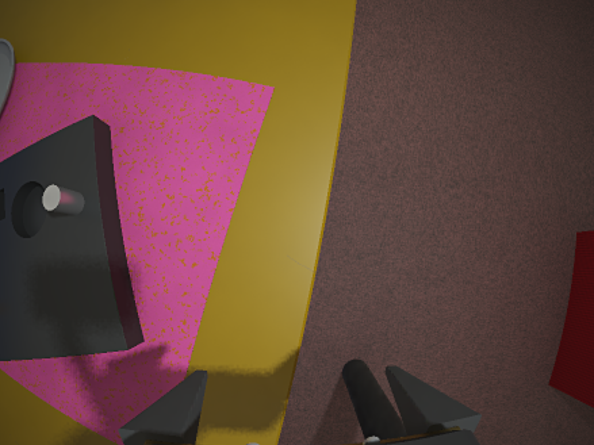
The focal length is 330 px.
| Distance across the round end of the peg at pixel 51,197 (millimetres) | 17 |
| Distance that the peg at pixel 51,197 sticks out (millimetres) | 28 |
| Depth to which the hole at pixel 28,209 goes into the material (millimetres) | 15 |
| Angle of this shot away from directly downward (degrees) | 6 |
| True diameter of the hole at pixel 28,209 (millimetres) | 47 |
